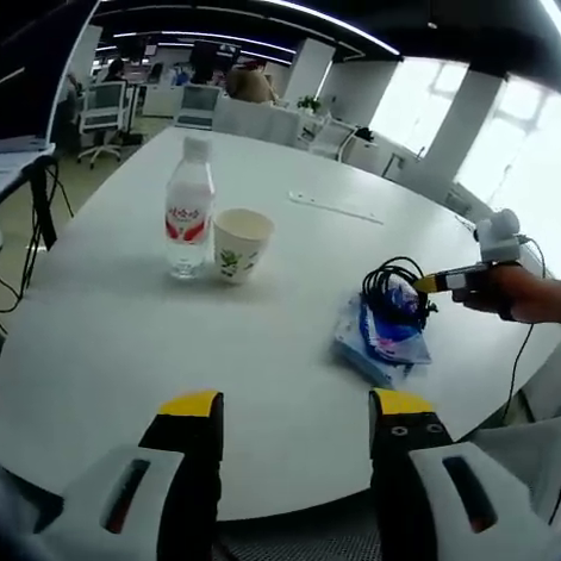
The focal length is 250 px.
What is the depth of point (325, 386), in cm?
26.1
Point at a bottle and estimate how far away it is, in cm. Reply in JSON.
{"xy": [189, 185], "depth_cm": 22.0}
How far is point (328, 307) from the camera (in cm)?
35.2
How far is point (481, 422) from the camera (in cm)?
27.7
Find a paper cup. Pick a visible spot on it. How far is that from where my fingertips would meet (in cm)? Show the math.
Where the fingertips would meet: pixel (292, 381), depth: about 12.4 cm
Paper cup: pixel (243, 243), depth: about 27.5 cm
Ahead = object depth - fingertip depth = 27.5 - 12.4 = 15.1 cm
Right of the fingertips: about -5.8 cm
Down from the fingertips: about -9.6 cm
Distance = sqrt(ahead^2 + right^2 + down^2) = sqrt(15.1^2 + (-5.8)^2 + (-9.6)^2) = 18.8 cm
